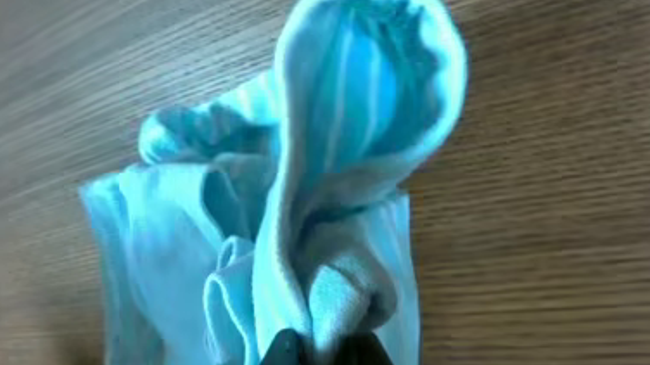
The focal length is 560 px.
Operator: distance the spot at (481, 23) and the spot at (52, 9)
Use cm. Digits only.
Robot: 19.5
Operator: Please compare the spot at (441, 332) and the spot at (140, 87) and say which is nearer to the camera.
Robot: spot at (441, 332)
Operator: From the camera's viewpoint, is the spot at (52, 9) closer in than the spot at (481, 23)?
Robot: No.
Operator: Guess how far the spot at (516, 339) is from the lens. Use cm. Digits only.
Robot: 15.9
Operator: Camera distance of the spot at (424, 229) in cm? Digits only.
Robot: 17.0
